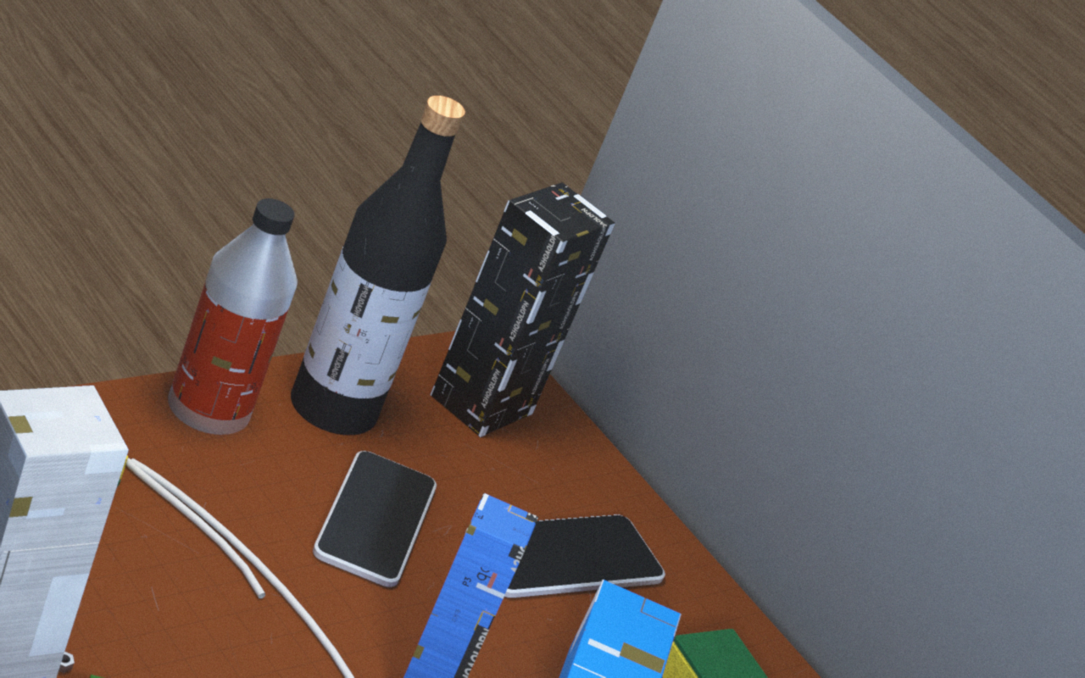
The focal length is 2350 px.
How long is the box at 521,308 physically? Tell me briefly. Answer: Looks like 0.22m.
So how far is the box at 521,308 from the phone at 583,557? Answer in a sentence. Answer: I'd say 0.21m.
How far off is the phone at 583,557 from whoever took this picture? Tell me briefly. Answer: Depth: 1.90m.
